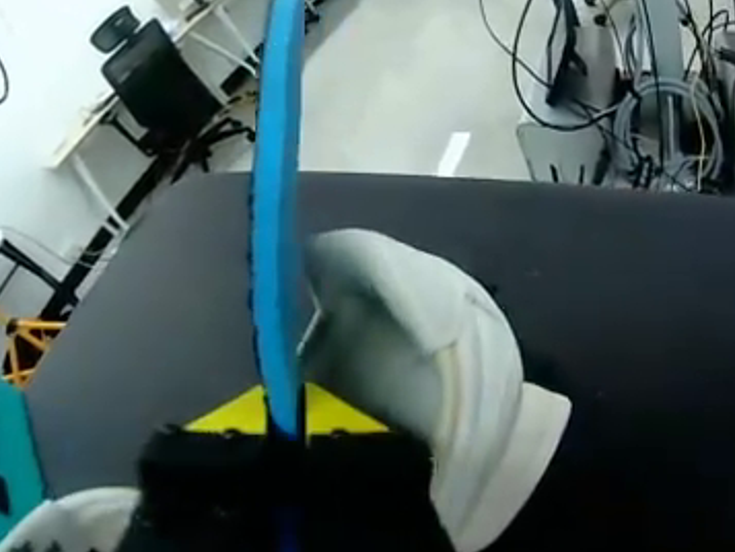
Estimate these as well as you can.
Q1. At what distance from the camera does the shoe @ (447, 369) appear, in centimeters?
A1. It's about 12.4 cm away.

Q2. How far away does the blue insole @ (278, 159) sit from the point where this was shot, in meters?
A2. Estimated at 0.085 m.

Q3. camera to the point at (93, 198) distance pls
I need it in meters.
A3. I'd say 2.648 m.

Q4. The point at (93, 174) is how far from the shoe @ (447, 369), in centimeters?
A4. Approximately 318.0 cm.

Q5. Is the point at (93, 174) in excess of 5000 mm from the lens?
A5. No.

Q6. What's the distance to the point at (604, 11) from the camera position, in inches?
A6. Approximately 56.5 in.

